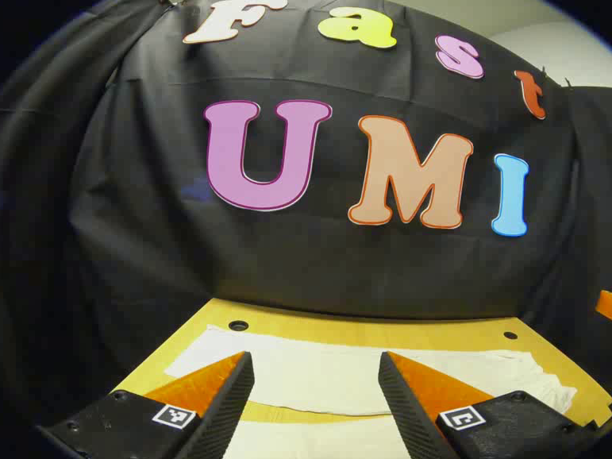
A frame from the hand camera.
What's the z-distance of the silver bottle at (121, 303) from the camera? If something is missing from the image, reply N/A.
N/A

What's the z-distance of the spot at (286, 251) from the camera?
64.7 cm

